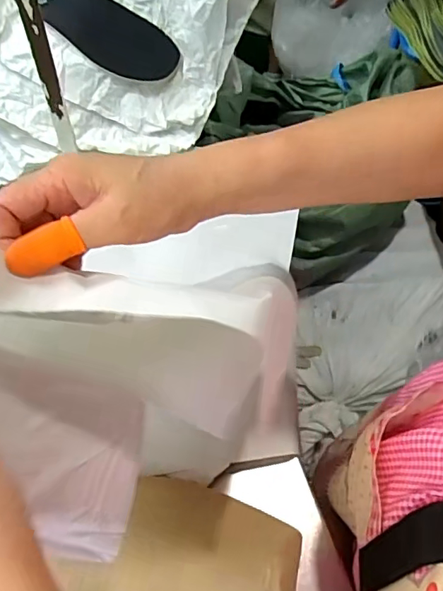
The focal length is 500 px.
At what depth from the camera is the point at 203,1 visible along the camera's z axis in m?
0.646

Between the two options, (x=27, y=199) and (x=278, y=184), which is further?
(x=278, y=184)

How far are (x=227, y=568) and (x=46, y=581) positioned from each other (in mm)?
230

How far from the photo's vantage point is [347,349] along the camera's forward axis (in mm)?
1150

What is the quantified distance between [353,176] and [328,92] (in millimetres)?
989

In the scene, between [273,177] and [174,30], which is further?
[174,30]

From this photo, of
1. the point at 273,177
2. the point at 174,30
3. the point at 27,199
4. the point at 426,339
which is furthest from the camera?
the point at 426,339

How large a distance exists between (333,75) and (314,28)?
33.8cm

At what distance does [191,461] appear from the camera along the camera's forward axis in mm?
499

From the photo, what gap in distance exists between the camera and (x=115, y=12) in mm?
711

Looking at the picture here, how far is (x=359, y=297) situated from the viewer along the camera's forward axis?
1.183 meters

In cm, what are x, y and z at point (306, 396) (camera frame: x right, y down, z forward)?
(18.1, 21.5, 108.1)

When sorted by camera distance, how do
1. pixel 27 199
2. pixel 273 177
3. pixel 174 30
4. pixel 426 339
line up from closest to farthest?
pixel 27 199 → pixel 273 177 → pixel 174 30 → pixel 426 339

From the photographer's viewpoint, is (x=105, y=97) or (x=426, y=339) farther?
(x=426, y=339)

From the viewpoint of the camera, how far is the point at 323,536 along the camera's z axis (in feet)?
1.638

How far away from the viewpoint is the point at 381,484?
38.5 cm

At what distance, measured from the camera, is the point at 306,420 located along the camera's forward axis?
105.1cm

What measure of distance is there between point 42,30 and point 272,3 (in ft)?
3.912

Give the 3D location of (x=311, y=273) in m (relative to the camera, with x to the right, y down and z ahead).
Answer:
(0.201, -0.049, 1.108)

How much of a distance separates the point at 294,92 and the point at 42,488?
3.806 ft

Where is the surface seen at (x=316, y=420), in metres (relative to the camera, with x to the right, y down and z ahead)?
(0.197, 0.257, 1.053)

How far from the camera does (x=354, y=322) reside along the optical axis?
3.842 ft

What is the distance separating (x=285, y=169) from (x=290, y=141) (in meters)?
0.018
